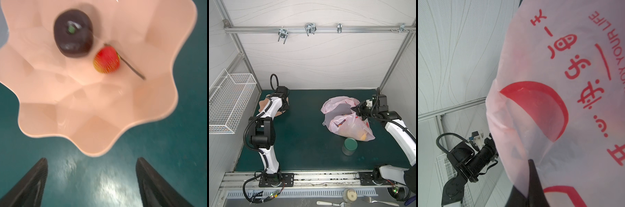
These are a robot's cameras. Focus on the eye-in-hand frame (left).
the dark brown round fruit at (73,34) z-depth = 15.6 centimetres.
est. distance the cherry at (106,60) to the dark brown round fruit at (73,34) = 5.5 centimetres.
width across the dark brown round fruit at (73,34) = 5.3 centimetres.
